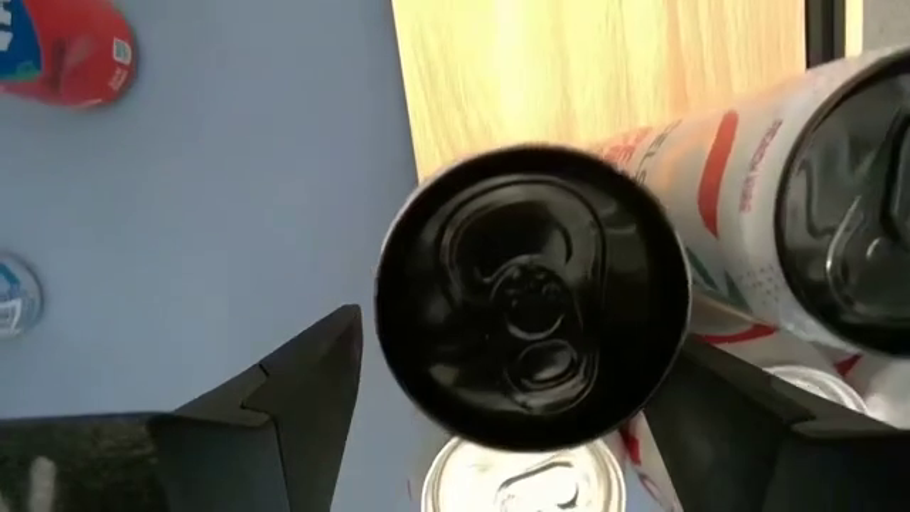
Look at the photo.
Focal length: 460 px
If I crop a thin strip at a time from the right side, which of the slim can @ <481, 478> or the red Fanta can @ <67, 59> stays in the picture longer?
the red Fanta can
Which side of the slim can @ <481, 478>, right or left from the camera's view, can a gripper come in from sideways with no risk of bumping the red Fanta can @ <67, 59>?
right
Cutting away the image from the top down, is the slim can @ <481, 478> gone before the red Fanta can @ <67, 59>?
no
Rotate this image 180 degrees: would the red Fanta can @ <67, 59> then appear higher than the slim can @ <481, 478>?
no
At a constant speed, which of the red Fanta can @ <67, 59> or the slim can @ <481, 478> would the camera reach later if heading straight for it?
the red Fanta can
